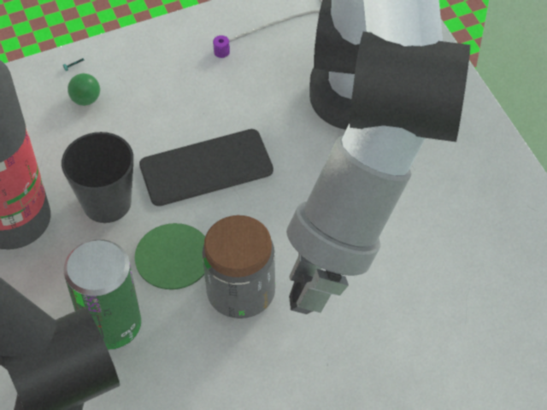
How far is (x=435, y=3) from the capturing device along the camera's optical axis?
101.1 cm

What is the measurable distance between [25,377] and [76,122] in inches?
26.16

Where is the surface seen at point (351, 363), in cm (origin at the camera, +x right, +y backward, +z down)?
(8.3, -125.1, 16.7)

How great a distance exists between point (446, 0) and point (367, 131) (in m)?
1.75

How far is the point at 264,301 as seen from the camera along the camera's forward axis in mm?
1269

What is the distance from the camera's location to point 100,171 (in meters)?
1.37

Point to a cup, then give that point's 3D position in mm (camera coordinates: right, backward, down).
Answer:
(100, 169), at (-200, -1366, -41)

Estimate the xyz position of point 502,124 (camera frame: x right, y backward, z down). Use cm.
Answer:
(27.8, -143.3, -9.8)

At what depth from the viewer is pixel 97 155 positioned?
1350 millimetres

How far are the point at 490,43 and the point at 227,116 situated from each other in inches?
23.38

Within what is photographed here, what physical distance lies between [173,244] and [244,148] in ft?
0.51

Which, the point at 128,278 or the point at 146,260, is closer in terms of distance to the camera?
the point at 128,278

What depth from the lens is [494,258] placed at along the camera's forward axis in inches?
52.10

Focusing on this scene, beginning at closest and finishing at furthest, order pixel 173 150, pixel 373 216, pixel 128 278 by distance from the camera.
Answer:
pixel 373 216
pixel 128 278
pixel 173 150

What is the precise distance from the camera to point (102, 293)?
1.17 meters

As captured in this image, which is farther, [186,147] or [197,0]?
[197,0]

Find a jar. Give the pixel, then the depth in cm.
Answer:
(239, 266), 120.4 cm

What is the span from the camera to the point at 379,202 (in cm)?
103.3

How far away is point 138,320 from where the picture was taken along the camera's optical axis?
1261mm
